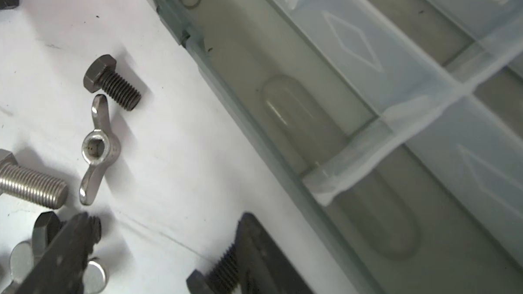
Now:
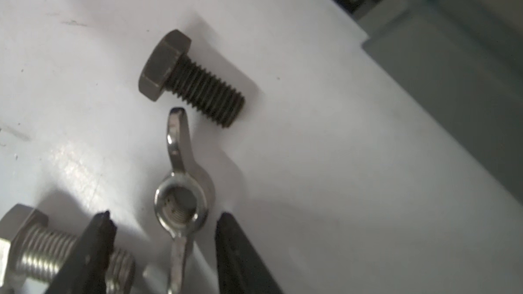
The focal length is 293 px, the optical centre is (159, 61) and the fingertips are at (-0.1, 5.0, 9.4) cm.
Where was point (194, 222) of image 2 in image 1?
[103, 159]
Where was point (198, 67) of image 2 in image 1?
[116, 74]
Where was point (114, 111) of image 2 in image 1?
[68, 100]
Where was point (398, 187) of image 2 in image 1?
[212, 148]
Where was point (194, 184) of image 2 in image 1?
[104, 136]
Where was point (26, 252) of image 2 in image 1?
[2, 176]
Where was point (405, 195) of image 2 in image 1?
[215, 152]
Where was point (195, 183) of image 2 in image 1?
[105, 136]
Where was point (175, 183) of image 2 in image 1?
[94, 136]
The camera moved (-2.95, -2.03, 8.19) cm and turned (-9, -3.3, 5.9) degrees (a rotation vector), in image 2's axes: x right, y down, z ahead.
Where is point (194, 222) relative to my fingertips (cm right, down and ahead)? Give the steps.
Same point in image 1: (103, 159)
Lens distortion: small
With the camera's turn undone = (103, 159) rotated by (9, 3.3, -5.9) degrees = (130, 114)
Parallax in y = 114 − 222 = -108 px
Pixels from centre = 114 − 61 = 53 px
Depth = (focal length × move down − pixels from centre × move ahead) ÷ parallax = (293 × (-2.03) − 53 × 8.19) ÷ (-108) = (-594.79 − 434.07) ÷ (-108) = -1028.86 ÷ (-108) = 9.5 cm
Right of the camera ≈ 1.1 cm
Down from the camera ≈ 4.9 cm
Offset = (right, down, depth) − fingertips = (1.1, 4.9, 9.5) − (-0.1, 5.0, 9.4) = (1.2, -0.1, 0.1) cm
Between the fingers? yes
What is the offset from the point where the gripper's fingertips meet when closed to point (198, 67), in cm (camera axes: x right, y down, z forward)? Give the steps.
Same point in image 1: (116, 74)
Lens distortion: small
With the camera's turn undone = (116, 74) rotated by (9, 3.3, -5.9) degrees = (132, 31)
Parallax in x = 132 − 198 = -66 px
Pixels from centre = 132 − 159 = -27 px
Depth = (focal length × move right − pixels from centre × move ahead) ÷ parallax = (293 × (-2.95) − (-27) × 8.19) ÷ (-66) = (-864.35 − (-221.13)) ÷ (-66) = -643.22 ÷ (-66) = 9.7 cm
Right of the camera = (x − centre x) × depth ÷ focal length = (198 − 159) × 9.7 ÷ 293 = 1.3 cm
Down from the camera = (y − centre y) × depth ÷ focal length = (67 − 61) × 9.7 ÷ 293 = 0.2 cm
Offset = (right, down, depth) − fingertips = (1.3, 0.2, 9.7) − (-0.1, 5.0, 9.4) = (1.4, -4.8, 0.3) cm
Between the fingers? no
